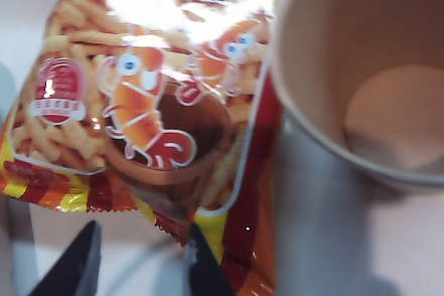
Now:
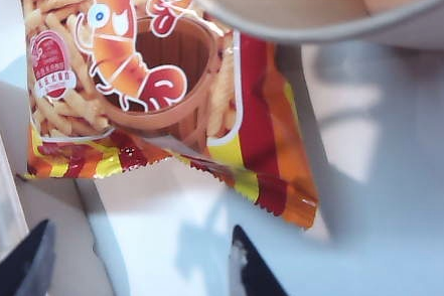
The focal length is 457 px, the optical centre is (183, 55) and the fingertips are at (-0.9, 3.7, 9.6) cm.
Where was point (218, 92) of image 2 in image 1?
[221, 170]
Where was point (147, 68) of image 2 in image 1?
[162, 127]
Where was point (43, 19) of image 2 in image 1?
[68, 47]
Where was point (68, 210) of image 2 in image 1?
out of view
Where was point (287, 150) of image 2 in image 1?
[262, 238]
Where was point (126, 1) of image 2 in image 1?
[159, 62]
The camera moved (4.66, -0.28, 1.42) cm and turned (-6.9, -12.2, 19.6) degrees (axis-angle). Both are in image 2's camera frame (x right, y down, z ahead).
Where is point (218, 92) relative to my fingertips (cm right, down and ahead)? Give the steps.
Match in image 1: (221, 170)
Lens distortion: small
Without the rotation = (221, 170) rotated by (6.9, 12.2, -19.6) degrees = (347, 81)
Disparity in x = 347 - 218 = 129 px
Pixels from centre = 347 - 183 = 164 px
Depth = (focal length * move right - pixels from centre * move ahead) / disparity = (457 * 4.66 - 164 * 1.42) / 129 = (2129.62 - 232.88) / 129 = 1896.74 / 129 = 14.7 cm
Right of the camera = (x - centre x) * depth / focal length = (218 - 183) * 14.7 / 457 = 1.1 cm
Down from the camera = (y - centre y) * depth / focal length = (92 - 55) * 14.7 / 457 = 1.2 cm
Offset = (right, down, depth) - fingertips = (1.1, 1.2, 14.7) - (-0.9, 3.7, 9.6) = (2.0, -2.5, 5.1) cm
If I closed now, would that point be between the fingertips? no
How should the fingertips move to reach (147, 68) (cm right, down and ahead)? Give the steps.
Match in image 1: (162, 127)
Lens distortion: small
Without the rotation = (162, 127) rotated by (6.9, 12.2, -19.6) degrees = (274, 59)
Disparity in x = 274 - 147 = 127 px
Pixels from centre = 274 - 183 = 91 px
Depth = (focal length * move right - pixels from centre * move ahead) / disparity = (457 * 4.66 - 91 * 1.42) / 127 = (2129.62 - 129.22) / 127 = 2000.4 / 127 = 15.8 cm
Right of the camera = (x - centre x) * depth / focal length = (147 - 183) * 15.8 / 457 = -1.2 cm
Down from the camera = (y - centre y) * depth / focal length = (68 - 55) * 15.8 / 457 = 0.4 cm
Offset = (right, down, depth) - fingertips = (-1.2, 0.4, 15.8) - (-0.9, 3.7, 9.6) = (-0.3, -3.3, 6.2) cm
If I closed now, would that point be between the fingertips? no
